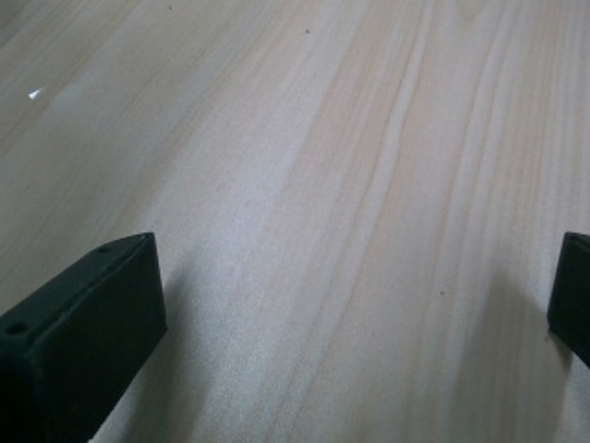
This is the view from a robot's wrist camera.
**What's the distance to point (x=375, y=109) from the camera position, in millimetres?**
128 millimetres.

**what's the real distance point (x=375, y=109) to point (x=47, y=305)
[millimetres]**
105 millimetres.

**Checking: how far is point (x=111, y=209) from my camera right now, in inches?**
4.5 inches.

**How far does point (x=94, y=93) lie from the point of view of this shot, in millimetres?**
135 millimetres.

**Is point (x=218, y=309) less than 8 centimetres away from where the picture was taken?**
No.

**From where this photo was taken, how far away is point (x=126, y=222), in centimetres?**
11.3 centimetres.

